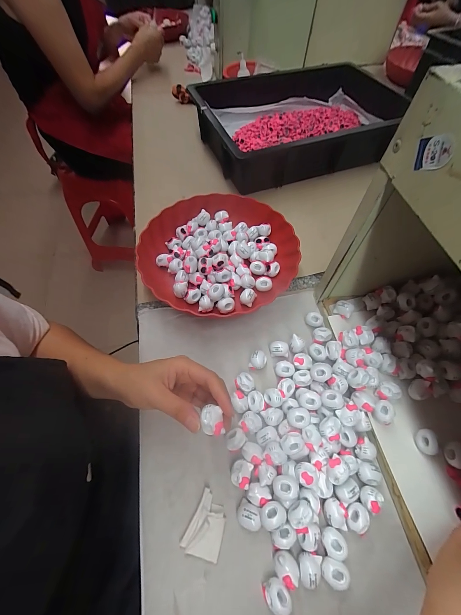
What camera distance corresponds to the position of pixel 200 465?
292mm

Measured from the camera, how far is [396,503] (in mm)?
270

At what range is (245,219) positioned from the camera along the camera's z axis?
1.489 ft

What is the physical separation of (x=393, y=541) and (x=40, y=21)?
1.122m

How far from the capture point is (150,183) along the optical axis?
982mm

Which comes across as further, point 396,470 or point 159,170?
point 159,170

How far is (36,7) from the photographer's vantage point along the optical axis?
564 millimetres

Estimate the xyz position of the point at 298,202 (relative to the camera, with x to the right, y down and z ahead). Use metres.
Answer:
(0.149, -0.229, 0.563)

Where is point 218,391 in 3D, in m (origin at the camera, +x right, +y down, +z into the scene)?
(-0.011, 0.079, 0.241)

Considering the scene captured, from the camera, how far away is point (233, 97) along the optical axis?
61.0 centimetres

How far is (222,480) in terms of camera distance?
0.932 feet

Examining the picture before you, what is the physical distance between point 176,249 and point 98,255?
0.962 m

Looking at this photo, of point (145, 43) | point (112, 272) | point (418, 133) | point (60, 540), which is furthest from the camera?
point (112, 272)

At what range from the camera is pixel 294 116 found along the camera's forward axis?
2.201 ft

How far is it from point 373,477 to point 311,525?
0.274 ft

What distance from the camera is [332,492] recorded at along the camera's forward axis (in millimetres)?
271

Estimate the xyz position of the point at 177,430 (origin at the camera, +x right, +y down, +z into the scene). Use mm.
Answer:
(-63, 147, 308)

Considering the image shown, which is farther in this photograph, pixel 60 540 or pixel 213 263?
pixel 213 263

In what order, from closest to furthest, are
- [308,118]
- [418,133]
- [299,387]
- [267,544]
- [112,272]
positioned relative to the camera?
[418,133]
[267,544]
[299,387]
[308,118]
[112,272]

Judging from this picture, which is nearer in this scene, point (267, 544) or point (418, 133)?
point (418, 133)

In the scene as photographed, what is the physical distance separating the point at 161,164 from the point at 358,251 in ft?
2.845

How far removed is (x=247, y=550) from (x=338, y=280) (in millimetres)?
322

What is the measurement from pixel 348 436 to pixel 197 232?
1.220ft
